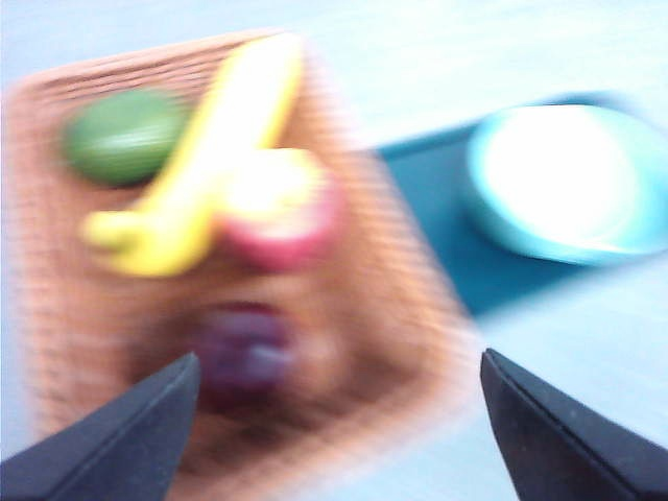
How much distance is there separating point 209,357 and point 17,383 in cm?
13.3

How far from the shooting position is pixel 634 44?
0.52 m

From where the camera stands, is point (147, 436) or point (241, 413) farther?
point (241, 413)

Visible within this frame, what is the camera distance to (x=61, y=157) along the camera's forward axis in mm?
306

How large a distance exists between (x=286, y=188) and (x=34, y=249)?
0.450 ft

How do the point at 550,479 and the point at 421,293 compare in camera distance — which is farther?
the point at 421,293

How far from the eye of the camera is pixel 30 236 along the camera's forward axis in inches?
10.11

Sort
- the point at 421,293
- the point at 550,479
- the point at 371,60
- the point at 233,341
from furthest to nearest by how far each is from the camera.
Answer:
the point at 371,60 > the point at 421,293 > the point at 233,341 > the point at 550,479

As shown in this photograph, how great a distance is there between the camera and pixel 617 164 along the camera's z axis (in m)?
0.35

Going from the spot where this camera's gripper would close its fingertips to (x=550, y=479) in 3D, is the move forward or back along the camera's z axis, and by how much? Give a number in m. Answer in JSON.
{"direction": "back", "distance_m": 0.034}

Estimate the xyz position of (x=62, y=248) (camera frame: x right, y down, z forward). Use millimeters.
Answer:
(-164, -2, 280)

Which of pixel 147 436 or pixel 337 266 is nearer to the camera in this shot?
pixel 147 436

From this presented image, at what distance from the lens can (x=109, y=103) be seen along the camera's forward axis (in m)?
0.31

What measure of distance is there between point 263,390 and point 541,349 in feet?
0.65

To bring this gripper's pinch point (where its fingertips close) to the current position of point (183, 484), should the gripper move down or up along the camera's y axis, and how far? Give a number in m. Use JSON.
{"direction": "down", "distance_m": 0.078}

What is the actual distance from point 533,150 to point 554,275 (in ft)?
0.33

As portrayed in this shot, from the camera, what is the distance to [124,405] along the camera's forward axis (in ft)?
0.31

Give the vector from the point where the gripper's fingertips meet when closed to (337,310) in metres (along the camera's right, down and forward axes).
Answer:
(-0.004, 0.009, 0.185)

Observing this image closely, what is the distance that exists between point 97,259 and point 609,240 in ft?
1.11

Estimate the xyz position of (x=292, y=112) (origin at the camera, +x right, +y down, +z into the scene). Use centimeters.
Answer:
(-3.5, -9.9, 33.8)

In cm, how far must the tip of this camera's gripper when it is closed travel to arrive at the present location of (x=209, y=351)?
12.5

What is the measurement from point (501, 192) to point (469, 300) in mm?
78

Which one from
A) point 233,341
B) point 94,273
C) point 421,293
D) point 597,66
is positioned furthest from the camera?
point 597,66

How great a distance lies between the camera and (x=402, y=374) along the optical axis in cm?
25.4

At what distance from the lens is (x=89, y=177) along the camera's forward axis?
0.31 meters

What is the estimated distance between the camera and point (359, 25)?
479 mm

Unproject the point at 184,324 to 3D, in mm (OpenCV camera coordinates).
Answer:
(-97, 45, 294)
